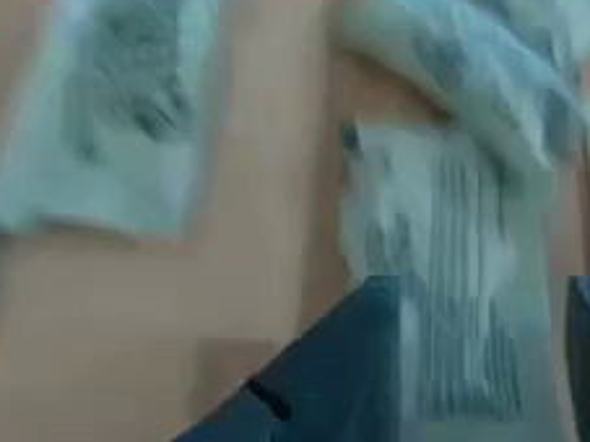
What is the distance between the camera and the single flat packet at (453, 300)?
122 mm.

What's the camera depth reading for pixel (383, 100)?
143 mm.

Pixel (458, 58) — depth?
135 mm.

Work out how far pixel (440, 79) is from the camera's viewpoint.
135 mm.

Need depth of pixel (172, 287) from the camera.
128 mm.

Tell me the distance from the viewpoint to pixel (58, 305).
127 mm.

